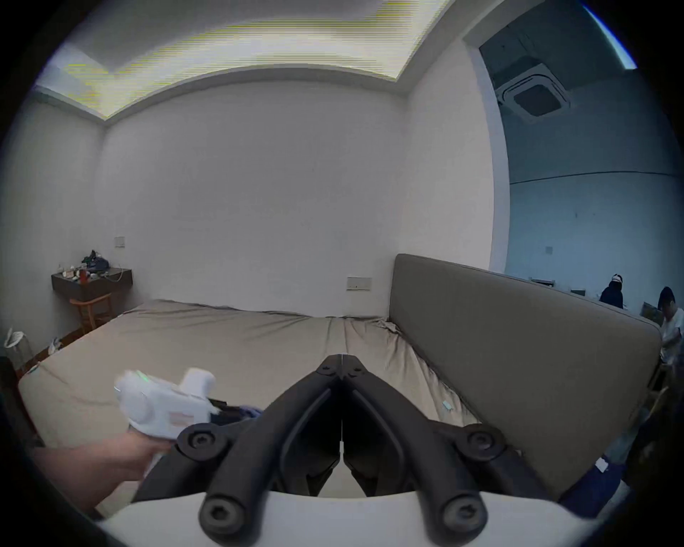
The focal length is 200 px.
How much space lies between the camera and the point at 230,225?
125.1 cm

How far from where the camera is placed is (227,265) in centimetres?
129.4

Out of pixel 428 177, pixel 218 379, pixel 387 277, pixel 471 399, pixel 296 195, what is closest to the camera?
pixel 471 399

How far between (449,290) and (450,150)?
0.729 meters

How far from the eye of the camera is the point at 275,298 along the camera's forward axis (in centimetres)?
139.0

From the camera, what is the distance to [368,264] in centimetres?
144.3

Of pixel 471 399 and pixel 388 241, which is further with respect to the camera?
pixel 388 241

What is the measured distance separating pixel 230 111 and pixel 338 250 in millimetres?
1413

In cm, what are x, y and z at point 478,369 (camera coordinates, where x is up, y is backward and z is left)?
(-33.1, -55.0, -47.6)

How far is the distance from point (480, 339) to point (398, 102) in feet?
5.839

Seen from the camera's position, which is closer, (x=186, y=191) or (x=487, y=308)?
(x=487, y=308)

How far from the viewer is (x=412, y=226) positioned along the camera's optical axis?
51.14 inches

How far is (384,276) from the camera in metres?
1.472

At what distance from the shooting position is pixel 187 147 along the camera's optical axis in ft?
3.501

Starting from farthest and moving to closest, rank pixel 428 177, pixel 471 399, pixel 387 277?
pixel 387 277
pixel 428 177
pixel 471 399

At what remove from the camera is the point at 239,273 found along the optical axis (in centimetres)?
131.9

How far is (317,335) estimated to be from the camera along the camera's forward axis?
1.138 meters

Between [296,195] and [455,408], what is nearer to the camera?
[455,408]

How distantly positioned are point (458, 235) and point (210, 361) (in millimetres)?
1267

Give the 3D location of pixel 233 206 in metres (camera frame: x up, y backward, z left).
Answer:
(0.470, -1.230, 0.754)

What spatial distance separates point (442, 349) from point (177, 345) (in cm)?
127.5

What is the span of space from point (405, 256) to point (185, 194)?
1.657m

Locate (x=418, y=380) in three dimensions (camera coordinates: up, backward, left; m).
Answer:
(-0.461, -0.759, -0.329)
